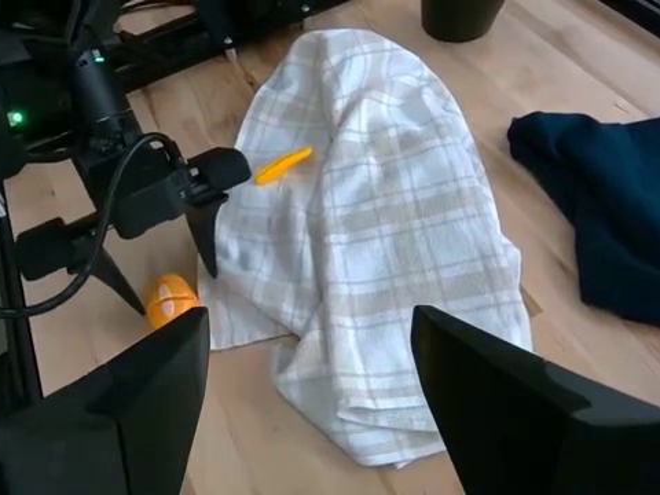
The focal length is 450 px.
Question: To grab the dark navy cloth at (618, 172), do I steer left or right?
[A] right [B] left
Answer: A

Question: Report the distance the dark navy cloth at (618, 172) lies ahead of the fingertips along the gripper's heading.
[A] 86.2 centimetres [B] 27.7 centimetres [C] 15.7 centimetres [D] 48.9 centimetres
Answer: B

